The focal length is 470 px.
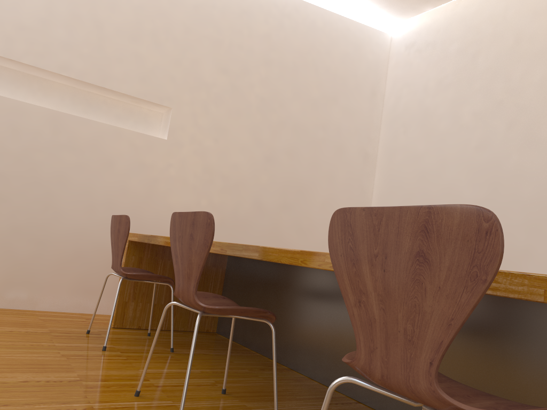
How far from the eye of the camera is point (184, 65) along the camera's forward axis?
3828 mm

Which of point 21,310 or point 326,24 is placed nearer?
point 21,310

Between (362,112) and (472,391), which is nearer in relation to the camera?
(472,391)

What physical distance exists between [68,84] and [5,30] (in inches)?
20.9

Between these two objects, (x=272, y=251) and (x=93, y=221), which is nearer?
(x=272, y=251)

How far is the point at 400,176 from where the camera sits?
4.61 m

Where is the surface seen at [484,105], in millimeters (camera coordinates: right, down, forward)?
(1760, -832, 3957)

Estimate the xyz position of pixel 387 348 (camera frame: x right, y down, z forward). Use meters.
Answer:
(0.20, 0.25, 0.83)

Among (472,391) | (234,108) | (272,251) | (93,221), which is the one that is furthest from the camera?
(234,108)

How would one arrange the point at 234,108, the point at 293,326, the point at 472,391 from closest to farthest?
1. the point at 472,391
2. the point at 293,326
3. the point at 234,108

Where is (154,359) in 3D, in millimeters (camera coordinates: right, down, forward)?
(-588, 765, 2342)

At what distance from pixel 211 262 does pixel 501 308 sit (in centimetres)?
211

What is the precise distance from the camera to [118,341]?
8.65 feet

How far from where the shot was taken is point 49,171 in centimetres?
328

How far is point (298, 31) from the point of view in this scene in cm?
444

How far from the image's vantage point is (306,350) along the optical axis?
2.48 meters

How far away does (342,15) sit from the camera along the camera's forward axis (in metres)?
4.73

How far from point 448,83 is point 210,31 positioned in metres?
2.18

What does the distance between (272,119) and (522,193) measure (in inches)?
83.4

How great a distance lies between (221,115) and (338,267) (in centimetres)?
322

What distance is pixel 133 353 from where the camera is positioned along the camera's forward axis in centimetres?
240

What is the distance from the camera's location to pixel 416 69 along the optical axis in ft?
15.4

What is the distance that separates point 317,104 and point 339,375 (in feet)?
9.51
